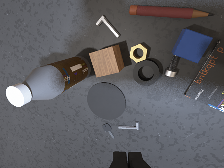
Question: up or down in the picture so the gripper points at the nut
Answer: up

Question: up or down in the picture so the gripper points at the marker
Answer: up

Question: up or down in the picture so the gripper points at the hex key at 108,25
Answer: up

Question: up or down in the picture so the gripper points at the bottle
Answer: up

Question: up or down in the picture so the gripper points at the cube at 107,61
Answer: up

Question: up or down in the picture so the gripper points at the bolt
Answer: up

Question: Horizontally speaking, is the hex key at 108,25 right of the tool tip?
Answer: nope

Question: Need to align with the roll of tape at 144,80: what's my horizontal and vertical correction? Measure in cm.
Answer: right by 5.7 cm and up by 0.3 cm

